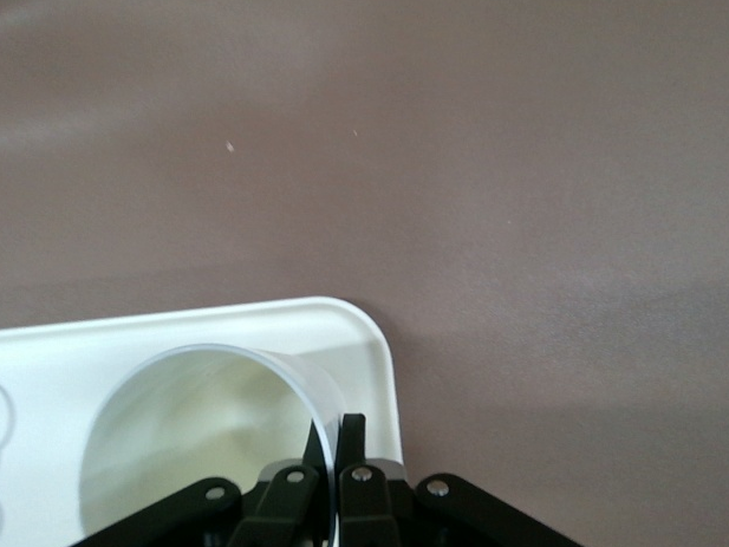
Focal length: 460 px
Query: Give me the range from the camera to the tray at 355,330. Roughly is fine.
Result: 8 inches
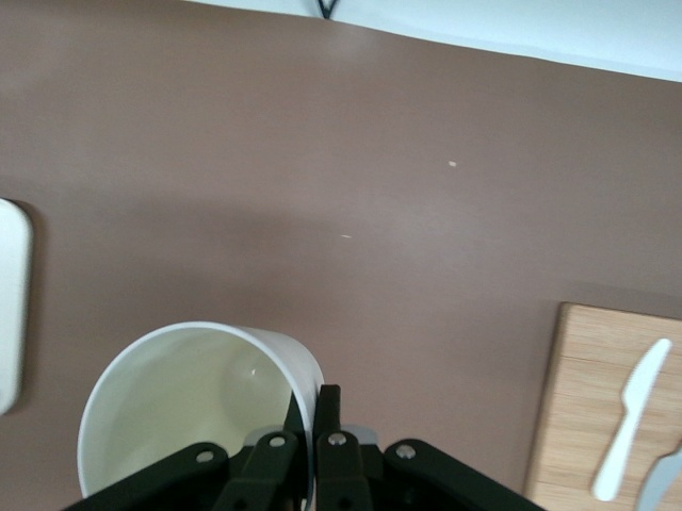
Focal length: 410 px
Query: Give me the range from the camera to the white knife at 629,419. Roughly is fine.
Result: 16 inches
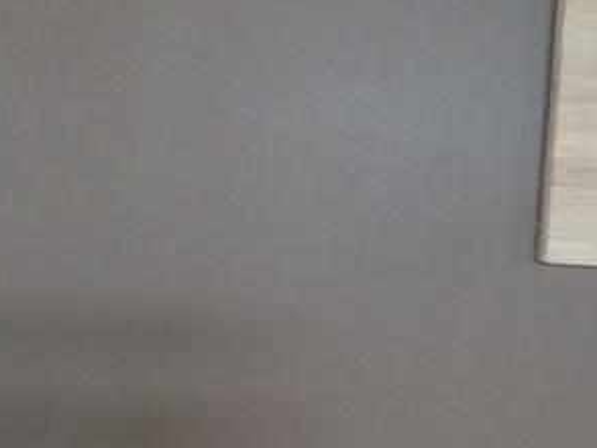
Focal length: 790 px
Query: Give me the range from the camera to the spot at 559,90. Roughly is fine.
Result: 22 inches
